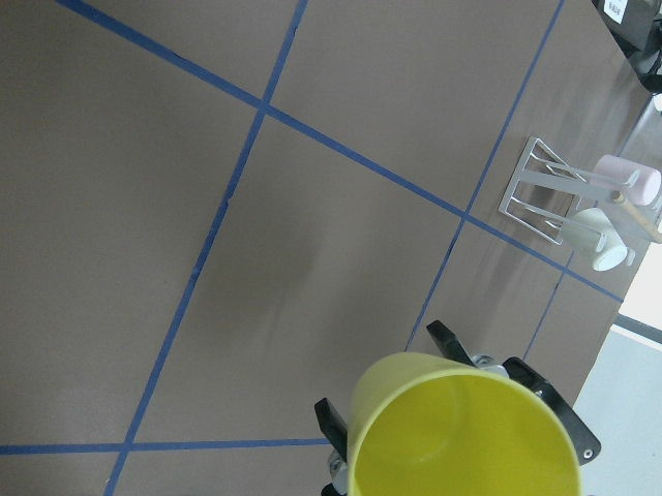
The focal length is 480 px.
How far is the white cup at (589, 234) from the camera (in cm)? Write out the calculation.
Real span ~ 10.2 cm
Endpoints: (574, 214), (613, 266)
Apparent span = sqrt((613 - 574)**2 + (266 - 214)**2) = 65 px
Depth = focal length * real span / apparent span = 480 * 10.2 / 65 = 75.3 cm
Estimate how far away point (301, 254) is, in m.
0.585
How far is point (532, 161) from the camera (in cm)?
80.9
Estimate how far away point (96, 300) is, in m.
0.455
